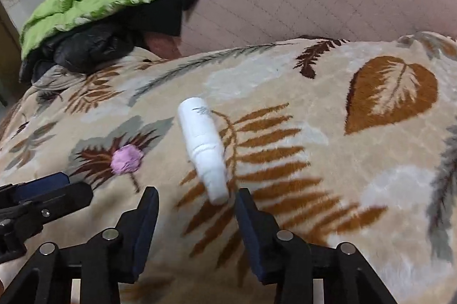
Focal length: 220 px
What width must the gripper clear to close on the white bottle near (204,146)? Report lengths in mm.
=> That'd be about 28 mm.
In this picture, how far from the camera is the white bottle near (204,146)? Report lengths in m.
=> Somewhere near 0.169 m.
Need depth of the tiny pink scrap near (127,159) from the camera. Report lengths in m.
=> Somewhere near 0.199 m.
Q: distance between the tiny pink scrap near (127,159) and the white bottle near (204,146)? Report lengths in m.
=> About 0.078 m.
